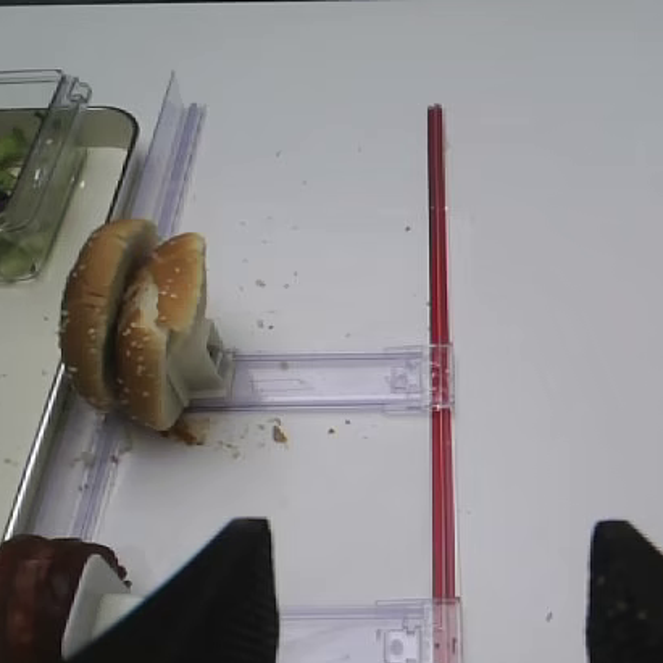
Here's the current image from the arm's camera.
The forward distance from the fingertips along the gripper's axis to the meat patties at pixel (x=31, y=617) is 12.5 centimetres.
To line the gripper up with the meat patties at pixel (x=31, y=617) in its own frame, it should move 13.8 centimetres to the left and 10.8 centimetres down.
